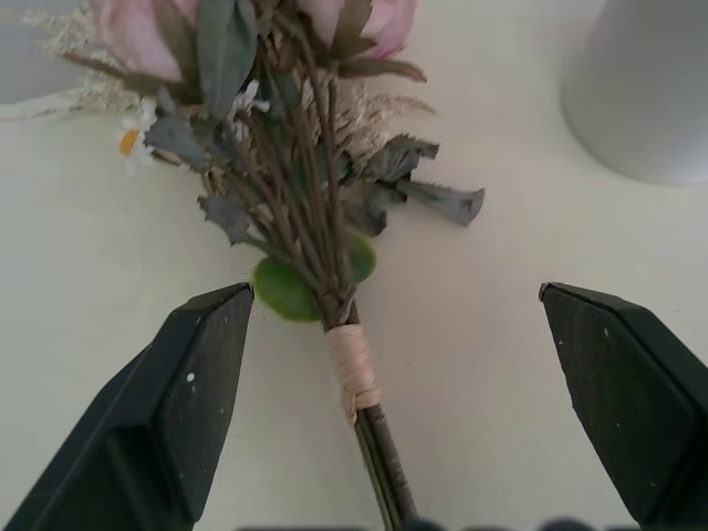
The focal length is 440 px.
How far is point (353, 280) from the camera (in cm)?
15.6
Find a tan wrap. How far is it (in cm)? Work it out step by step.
Location: (355, 366)
Opposite edges: (343, 325), (363, 407)
Apparent size = sqrt((363 - 343)^2 + (407 - 325)^2) = 84 px
Physical size ≈ 2.7 cm
Distance = focal length * physical size / apparent size = 440 * 2.7 / 84 = 14.1 cm
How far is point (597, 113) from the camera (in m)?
0.176
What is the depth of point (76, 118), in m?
0.209
